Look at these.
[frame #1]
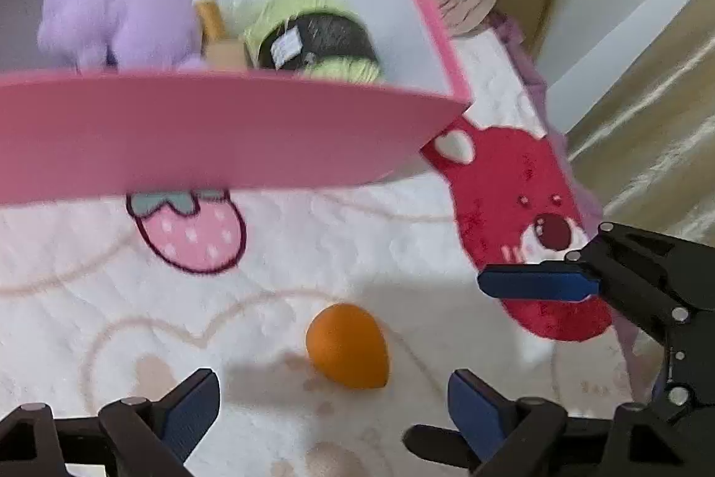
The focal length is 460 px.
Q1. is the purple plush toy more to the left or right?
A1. left

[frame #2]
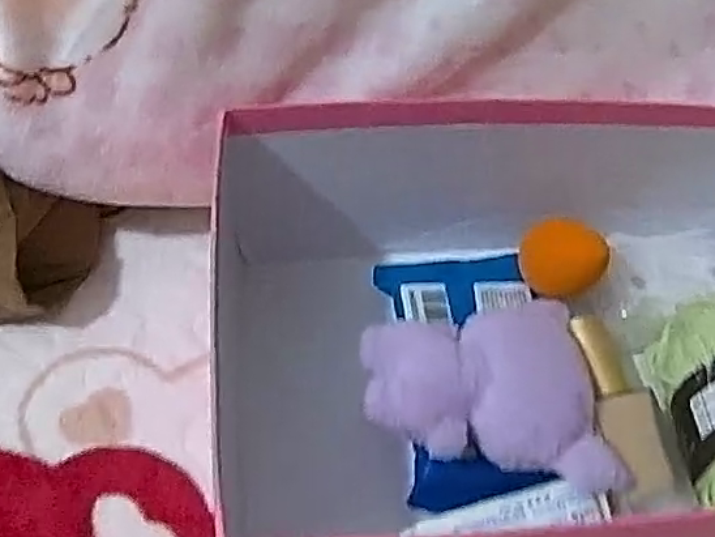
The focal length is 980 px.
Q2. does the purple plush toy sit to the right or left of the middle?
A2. right

